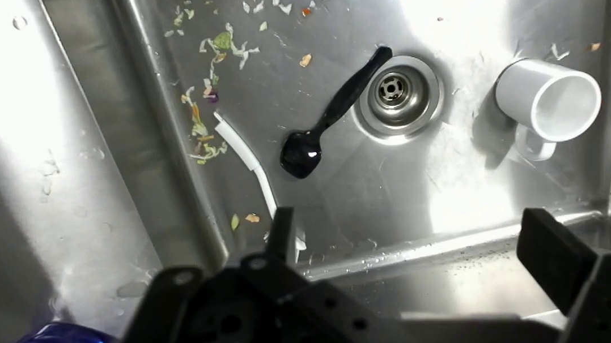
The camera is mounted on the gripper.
<question>I need to know which of the steel sink at (381, 198) and the white cup at (520, 90) is farther from the camera.</question>
<answer>the steel sink</answer>
<question>I need to know which of the spot at pixel (62, 322) and the spot at pixel (495, 265) is farther from the camera.</question>
<answer>the spot at pixel (495, 265)</answer>
<question>how far away is the black spoon at (347, 93) from the camera in this shot
No need to be exact.</question>
<answer>566 millimetres</answer>
